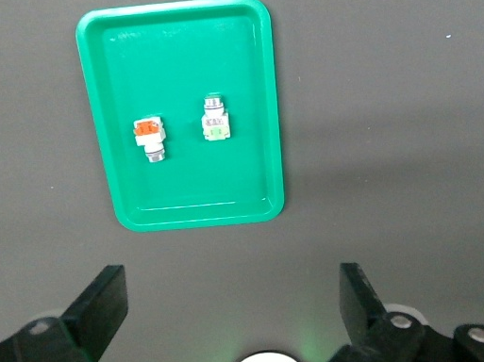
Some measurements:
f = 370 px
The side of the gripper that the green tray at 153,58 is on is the left.
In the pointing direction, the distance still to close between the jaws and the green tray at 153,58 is 0.38m.
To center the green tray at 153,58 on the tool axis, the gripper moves 0.14m to the left and 0.16m up.
